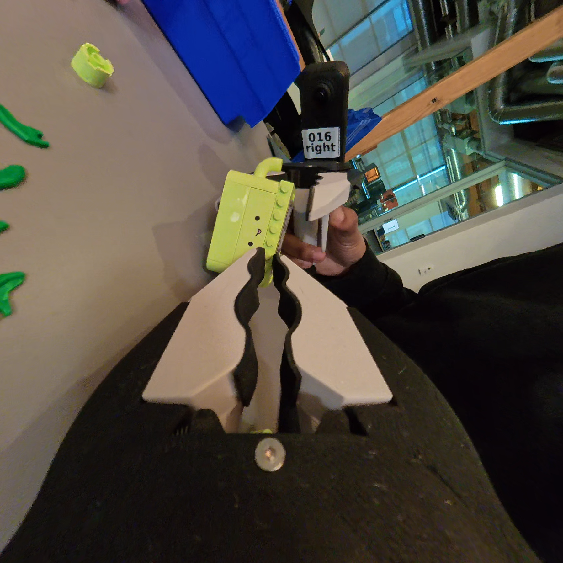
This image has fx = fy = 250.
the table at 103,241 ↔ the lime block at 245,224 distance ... 7 centimeters
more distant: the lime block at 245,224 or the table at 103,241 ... the lime block
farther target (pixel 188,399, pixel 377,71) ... pixel 377,71
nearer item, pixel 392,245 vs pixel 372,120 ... pixel 372,120
